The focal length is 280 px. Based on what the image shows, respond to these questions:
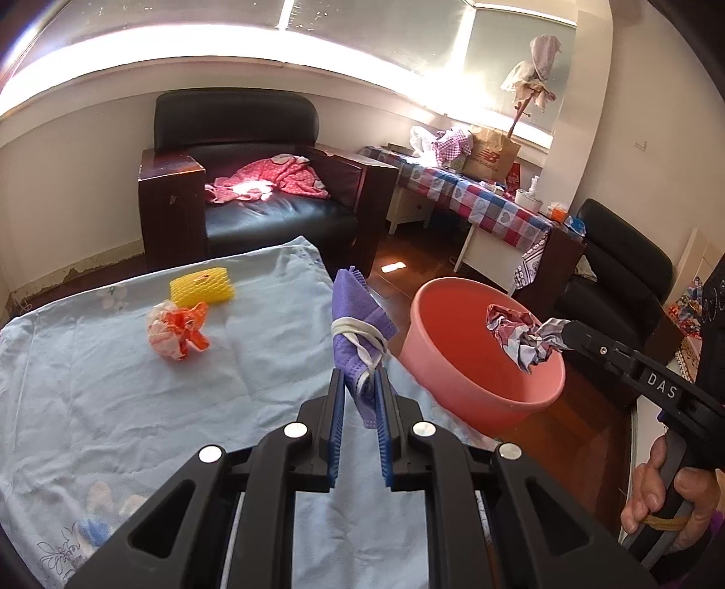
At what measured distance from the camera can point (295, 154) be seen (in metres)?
1.147

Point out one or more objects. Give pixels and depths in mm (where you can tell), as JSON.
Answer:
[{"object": "light-blue tablecloth", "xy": [113, 407]}, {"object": "bucket", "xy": [448, 362]}, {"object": "checked-cloth side table", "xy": [476, 194], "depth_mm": 1297}, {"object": "purple face mask", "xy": [356, 326], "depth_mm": 141}, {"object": "orange-white crumpled bag", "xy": [177, 333], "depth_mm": 222}, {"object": "wrapper", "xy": [520, 335], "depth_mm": 176}]

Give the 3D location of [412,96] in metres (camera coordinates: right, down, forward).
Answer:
(0.376, -1.521, 1.557)

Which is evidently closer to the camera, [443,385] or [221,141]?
[443,385]

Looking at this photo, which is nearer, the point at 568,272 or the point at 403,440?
the point at 403,440

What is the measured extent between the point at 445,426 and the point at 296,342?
0.173 meters

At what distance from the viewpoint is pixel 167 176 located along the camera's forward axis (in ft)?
1.620

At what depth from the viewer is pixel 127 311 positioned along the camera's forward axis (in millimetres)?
255

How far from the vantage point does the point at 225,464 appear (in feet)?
0.206

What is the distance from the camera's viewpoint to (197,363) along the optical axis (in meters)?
0.239

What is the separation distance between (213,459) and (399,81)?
82.72 inches

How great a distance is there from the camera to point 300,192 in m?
1.019

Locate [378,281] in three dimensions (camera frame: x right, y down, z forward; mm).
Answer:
(88, -127, 1328)

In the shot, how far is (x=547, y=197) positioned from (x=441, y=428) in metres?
1.952

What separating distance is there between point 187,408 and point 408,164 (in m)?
1.700

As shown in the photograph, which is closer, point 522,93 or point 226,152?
point 226,152

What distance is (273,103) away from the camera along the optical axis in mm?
989

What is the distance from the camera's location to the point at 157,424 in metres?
0.177
